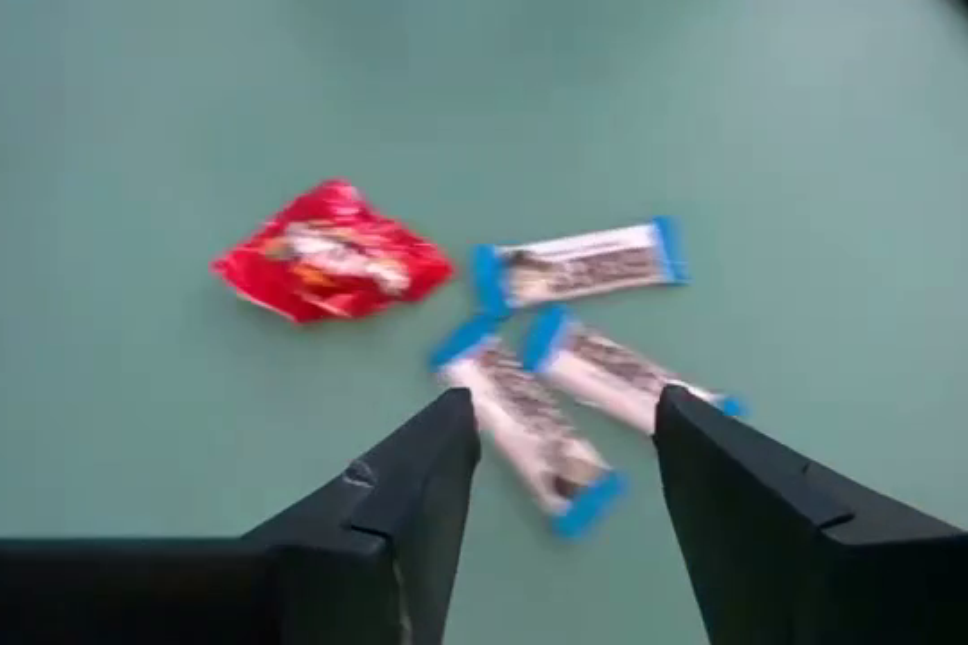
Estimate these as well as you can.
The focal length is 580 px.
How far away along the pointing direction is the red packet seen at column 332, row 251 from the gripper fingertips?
144 mm

